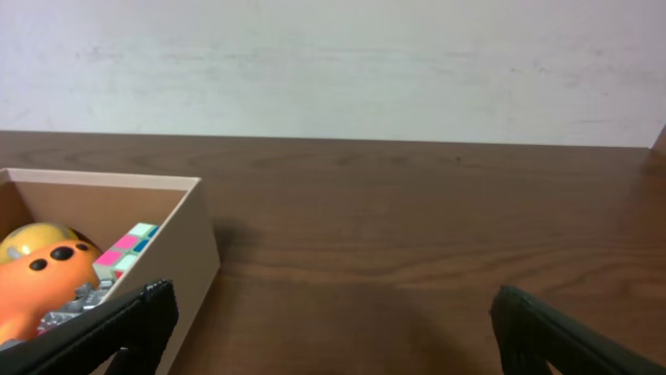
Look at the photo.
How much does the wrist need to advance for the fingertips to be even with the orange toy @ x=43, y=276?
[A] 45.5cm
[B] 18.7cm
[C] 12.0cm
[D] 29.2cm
C
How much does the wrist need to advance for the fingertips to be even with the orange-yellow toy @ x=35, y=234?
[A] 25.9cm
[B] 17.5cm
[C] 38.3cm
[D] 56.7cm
B
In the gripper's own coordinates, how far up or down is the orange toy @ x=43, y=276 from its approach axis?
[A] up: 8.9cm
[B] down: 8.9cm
B
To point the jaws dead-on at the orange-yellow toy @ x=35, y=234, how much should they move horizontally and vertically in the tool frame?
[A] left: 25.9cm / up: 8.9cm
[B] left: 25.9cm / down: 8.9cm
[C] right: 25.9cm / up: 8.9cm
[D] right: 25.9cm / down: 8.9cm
B
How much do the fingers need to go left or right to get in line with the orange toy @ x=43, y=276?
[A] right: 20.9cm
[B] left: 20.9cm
B
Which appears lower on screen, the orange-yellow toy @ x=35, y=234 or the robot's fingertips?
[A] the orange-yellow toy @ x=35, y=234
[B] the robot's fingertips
B
